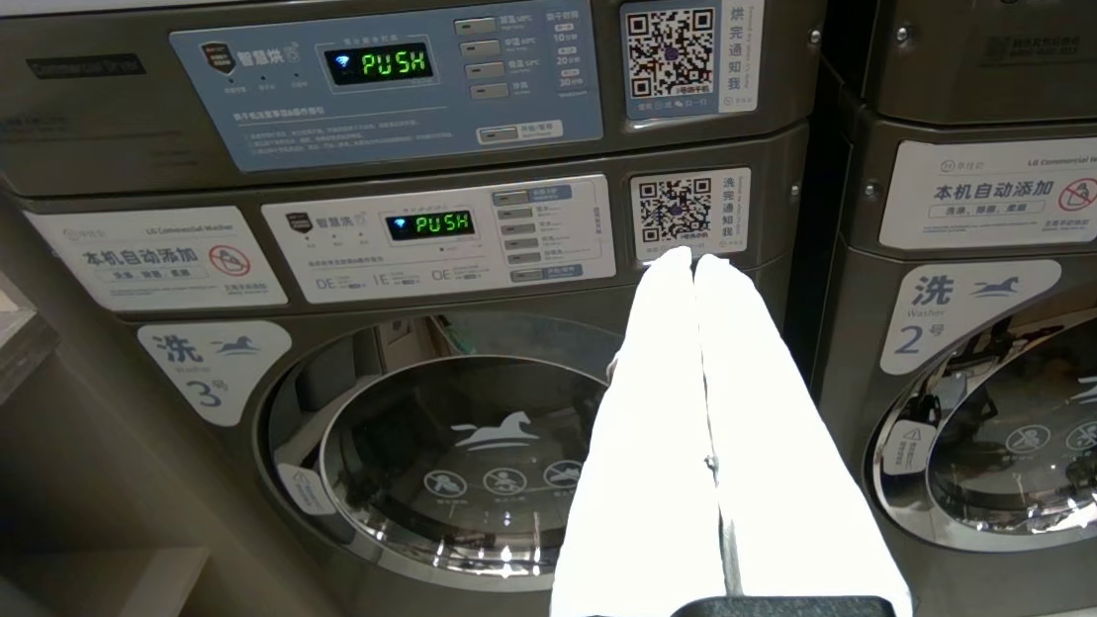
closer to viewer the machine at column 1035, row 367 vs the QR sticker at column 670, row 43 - the QR sticker
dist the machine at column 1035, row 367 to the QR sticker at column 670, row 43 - 0.565 m
